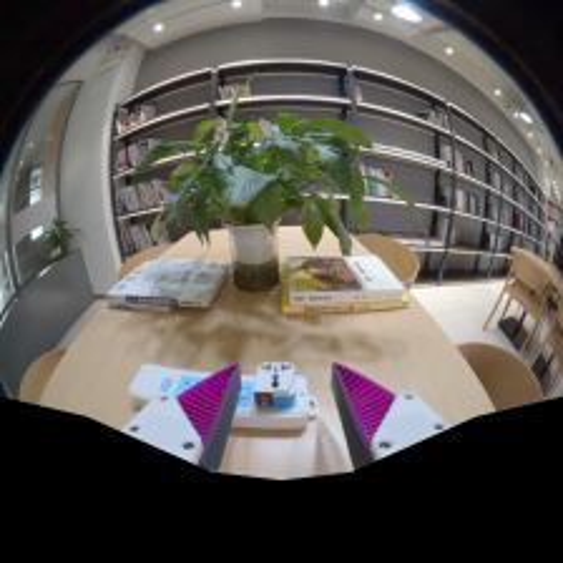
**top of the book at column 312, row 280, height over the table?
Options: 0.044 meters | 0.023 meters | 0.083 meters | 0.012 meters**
0.044 meters

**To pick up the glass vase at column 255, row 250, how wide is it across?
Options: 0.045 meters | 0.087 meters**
0.087 meters

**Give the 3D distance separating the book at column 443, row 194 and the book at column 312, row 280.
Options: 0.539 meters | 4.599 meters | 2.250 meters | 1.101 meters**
2.250 meters

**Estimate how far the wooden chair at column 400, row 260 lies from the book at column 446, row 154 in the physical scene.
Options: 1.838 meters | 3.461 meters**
1.838 meters

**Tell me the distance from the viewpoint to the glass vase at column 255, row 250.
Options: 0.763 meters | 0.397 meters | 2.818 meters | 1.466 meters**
0.397 meters

